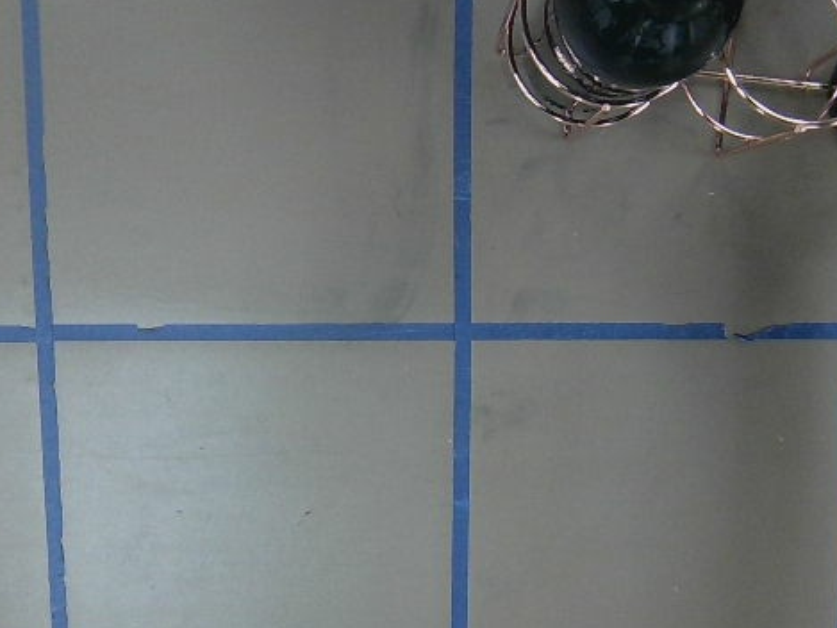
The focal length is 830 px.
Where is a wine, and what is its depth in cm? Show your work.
Position in the image: (645, 6)
Edge pixels: (554, 12), (741, 12)
Size in the image = 741 - 554 = 187 px
Real size ≈ 6.8 cm
Distance from the camera = focal length × real size / size in the image = 830 × 6.8 / 187 = 30.2 cm
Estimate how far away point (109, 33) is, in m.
0.460
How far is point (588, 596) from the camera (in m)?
0.503
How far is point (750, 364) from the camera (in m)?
0.486
